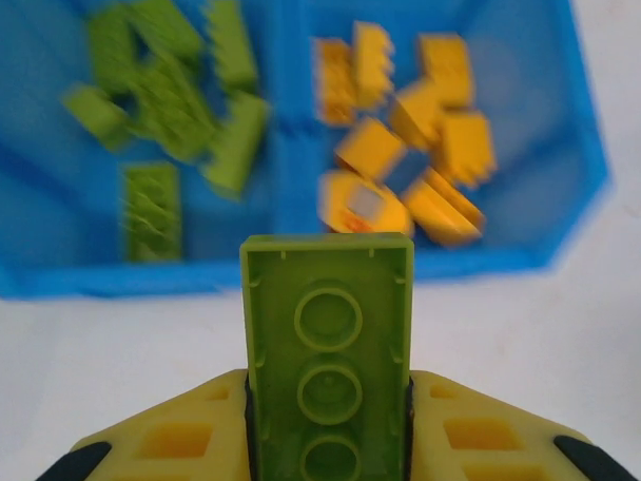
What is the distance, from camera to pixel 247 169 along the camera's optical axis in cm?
26.8

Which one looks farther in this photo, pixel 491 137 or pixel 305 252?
pixel 491 137

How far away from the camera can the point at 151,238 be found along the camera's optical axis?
257 millimetres

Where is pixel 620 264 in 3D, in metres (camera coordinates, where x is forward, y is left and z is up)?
(0.312, -0.230, -0.018)

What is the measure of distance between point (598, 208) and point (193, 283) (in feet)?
1.005

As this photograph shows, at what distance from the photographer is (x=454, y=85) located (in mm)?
301

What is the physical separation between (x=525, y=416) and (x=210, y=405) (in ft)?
0.180

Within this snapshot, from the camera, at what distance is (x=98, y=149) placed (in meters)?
0.285

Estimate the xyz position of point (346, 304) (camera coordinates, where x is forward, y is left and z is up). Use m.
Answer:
(0.081, -0.005, -0.012)

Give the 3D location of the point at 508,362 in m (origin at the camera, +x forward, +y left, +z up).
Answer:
(0.287, -0.132, -0.085)

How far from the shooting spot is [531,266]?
243 millimetres

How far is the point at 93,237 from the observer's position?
27.3cm

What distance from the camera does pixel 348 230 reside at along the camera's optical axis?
0.259 meters

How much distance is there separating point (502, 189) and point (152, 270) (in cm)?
22.1

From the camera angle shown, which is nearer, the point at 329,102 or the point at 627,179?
the point at 329,102

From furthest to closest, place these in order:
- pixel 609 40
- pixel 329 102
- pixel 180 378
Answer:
1. pixel 609 40
2. pixel 329 102
3. pixel 180 378

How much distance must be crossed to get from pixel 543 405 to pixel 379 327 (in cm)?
26.6

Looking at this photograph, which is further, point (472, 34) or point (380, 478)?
point (472, 34)

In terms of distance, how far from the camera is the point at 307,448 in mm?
81

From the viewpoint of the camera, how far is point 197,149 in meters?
0.265

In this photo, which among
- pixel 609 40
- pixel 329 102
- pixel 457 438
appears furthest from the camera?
pixel 609 40

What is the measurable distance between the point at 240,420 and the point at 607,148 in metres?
0.377

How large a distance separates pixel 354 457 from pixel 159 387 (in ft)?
0.703
